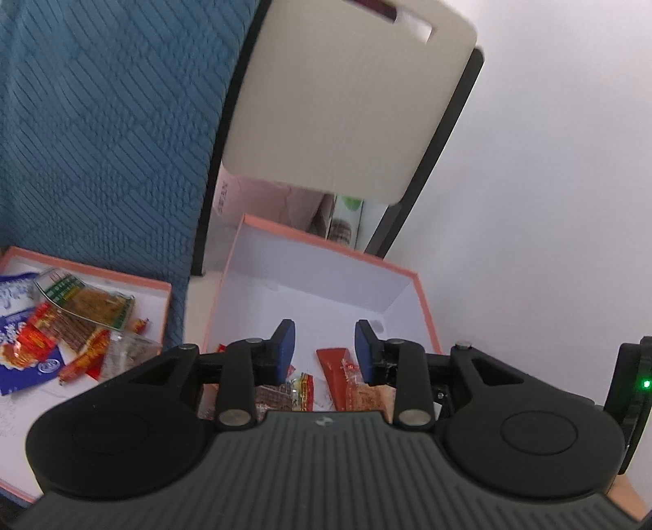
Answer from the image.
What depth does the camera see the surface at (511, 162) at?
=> Approx. 49.5 cm.
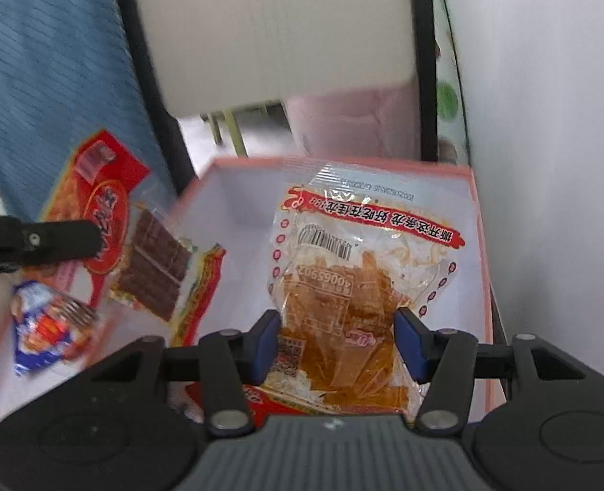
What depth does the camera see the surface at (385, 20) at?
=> Approx. 31.8 cm.
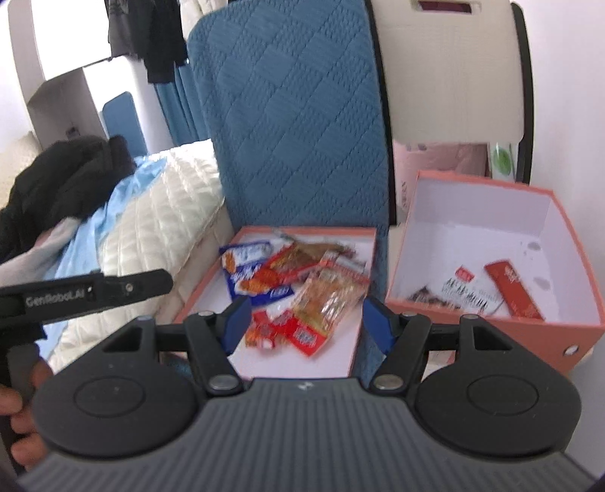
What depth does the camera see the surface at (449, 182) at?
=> Approx. 49.4 cm.
